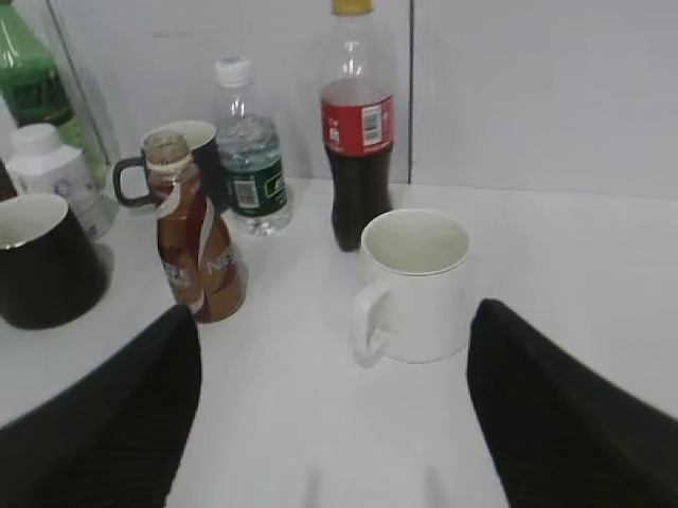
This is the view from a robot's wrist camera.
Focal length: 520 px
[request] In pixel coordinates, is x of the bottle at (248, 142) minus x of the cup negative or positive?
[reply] negative
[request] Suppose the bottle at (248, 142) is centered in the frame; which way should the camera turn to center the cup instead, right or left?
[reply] right
